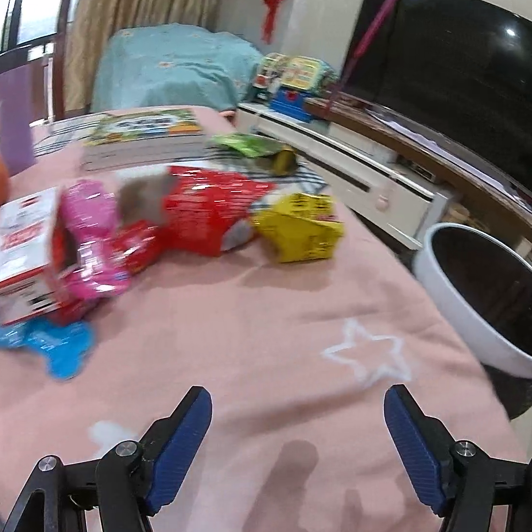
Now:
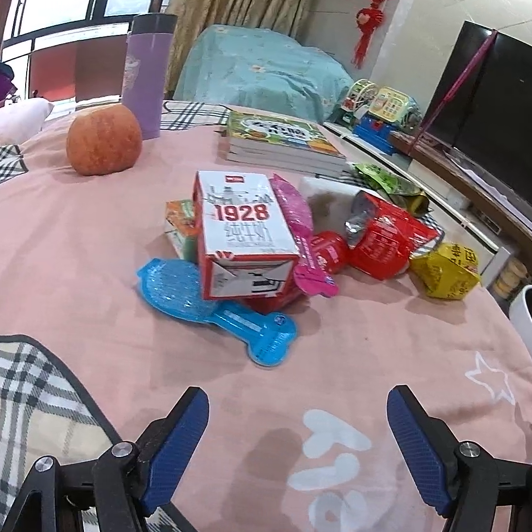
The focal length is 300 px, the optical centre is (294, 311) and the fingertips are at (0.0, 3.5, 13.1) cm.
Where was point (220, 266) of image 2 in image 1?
out of view
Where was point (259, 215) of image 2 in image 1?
[35, 233]
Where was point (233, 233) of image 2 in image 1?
[8, 259]
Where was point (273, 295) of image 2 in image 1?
[54, 309]
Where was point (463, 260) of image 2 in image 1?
[310, 209]
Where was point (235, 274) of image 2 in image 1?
[10, 298]
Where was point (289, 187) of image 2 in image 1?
[95, 188]
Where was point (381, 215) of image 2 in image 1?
[187, 186]
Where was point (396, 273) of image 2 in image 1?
[224, 245]
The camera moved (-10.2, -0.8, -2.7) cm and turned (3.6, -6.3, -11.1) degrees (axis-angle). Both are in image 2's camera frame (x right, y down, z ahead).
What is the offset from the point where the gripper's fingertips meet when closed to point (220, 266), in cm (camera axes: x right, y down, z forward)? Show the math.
In image 1: out of view, so can't triangulate
Depth: about 13.6 cm
Right of the camera: about -3.5 cm
Down from the camera: about -2.1 cm
Offset = (right, down, depth) - fingertips = (-3.5, -2.1, 13.6) - (0.0, 3.5, 13.1) = (-3.5, -5.6, 0.5) cm
Would the fingertips close on that exact spot? no
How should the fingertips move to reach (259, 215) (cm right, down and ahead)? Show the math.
In image 1: (35, 233)
Lens distortion: too large to triangulate
Depth: about 16.0 cm
Right of the camera: about -1.9 cm
Down from the camera: about -5.4 cm
Offset = (right, down, depth) - fingertips = (-1.9, -5.4, 16.0) - (0.0, 3.5, 13.1) = (-1.9, -8.9, 2.9) cm
Would the fingertips close on that exact spot? no
